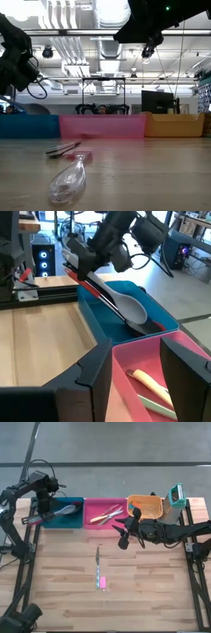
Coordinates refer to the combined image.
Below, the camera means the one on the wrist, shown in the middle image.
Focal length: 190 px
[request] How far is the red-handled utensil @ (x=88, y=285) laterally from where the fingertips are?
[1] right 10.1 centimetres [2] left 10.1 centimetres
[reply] [2]
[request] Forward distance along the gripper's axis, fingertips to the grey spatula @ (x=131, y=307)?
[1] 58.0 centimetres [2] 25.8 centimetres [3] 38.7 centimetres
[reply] [3]
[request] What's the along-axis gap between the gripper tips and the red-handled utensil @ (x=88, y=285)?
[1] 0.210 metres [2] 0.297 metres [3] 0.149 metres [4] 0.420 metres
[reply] [4]
